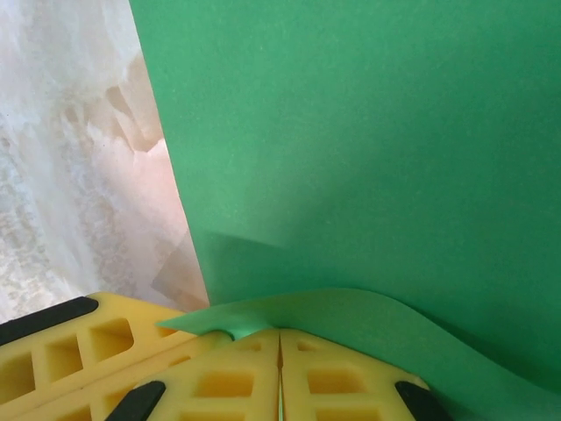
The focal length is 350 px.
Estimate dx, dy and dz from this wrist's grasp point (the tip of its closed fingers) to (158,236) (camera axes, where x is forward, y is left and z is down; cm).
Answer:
(2.3, 4.2, -2.8)

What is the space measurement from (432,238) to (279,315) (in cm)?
4.4

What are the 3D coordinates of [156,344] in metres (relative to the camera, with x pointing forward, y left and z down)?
(0.086, 0.031, 0.033)

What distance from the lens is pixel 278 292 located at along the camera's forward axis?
0.280ft

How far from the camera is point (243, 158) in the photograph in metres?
0.078

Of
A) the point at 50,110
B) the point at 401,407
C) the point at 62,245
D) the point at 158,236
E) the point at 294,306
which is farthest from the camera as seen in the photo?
the point at 62,245

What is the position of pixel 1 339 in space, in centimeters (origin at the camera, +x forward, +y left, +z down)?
(8.7, 7.1, 3.2)

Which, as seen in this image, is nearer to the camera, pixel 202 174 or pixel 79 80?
pixel 202 174

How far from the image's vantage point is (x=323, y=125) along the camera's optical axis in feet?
0.206

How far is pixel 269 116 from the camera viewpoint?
70 millimetres

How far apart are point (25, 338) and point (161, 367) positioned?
0.037 m

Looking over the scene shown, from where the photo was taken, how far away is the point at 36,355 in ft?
0.269

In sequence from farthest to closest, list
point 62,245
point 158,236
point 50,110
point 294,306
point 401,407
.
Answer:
point 62,245 > point 50,110 > point 158,236 > point 294,306 > point 401,407

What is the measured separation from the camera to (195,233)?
0.325 ft

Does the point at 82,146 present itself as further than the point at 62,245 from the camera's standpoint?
No

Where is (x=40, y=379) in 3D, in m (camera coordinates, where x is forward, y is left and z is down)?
(0.078, 0.055, 0.038)

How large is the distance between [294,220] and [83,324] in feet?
0.205

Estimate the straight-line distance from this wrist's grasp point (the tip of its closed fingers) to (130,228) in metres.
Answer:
0.073

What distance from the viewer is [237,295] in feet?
0.314

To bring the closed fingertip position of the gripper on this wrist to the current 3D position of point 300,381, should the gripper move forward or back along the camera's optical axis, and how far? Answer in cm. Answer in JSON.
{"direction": "back", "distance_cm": 3.0}

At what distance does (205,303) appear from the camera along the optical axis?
0.363ft

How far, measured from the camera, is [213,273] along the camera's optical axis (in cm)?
10.0

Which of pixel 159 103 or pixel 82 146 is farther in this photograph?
pixel 82 146

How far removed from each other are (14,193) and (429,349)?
24.5 cm

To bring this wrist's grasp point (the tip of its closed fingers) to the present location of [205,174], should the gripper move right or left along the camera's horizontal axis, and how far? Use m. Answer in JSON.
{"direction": "left", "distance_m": 0.020}

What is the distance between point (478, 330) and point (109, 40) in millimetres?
116

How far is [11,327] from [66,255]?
106 mm
